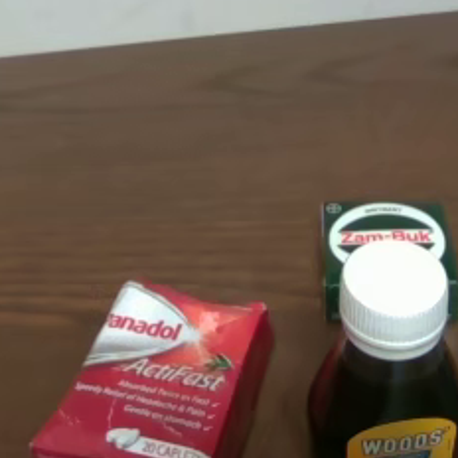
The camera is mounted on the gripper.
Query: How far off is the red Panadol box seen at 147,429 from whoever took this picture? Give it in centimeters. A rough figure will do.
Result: Somewhere near 23 cm.
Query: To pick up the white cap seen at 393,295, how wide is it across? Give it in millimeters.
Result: 29 mm wide.
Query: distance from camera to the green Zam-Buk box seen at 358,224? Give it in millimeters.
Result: Looks like 328 mm.
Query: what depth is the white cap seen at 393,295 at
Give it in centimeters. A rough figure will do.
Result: Close to 18 cm.
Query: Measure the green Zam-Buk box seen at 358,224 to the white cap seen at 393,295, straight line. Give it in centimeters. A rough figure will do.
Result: About 15 cm apart.
